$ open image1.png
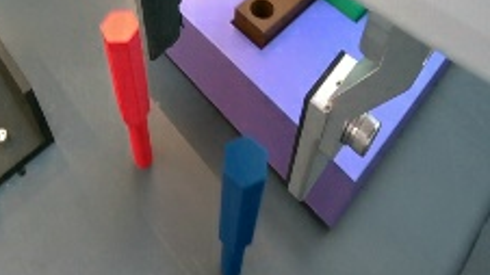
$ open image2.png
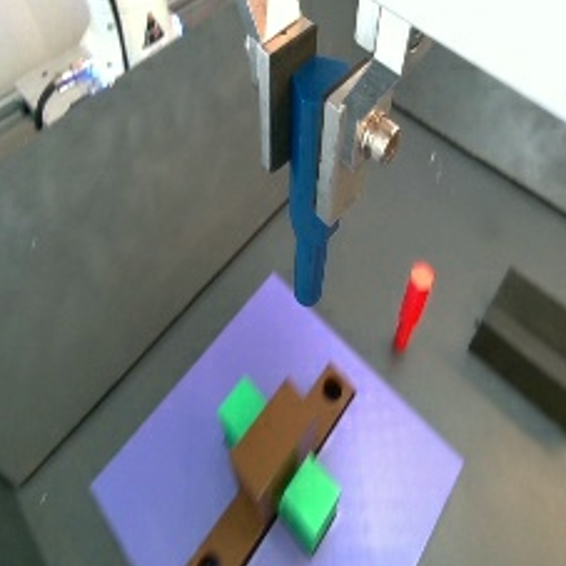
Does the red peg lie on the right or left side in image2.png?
right
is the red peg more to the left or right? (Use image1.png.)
left
